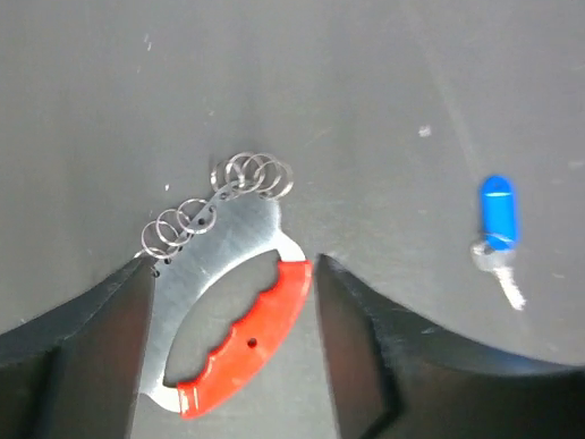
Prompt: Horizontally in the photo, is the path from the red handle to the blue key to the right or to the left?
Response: Right.

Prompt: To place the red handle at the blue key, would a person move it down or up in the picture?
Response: Up.

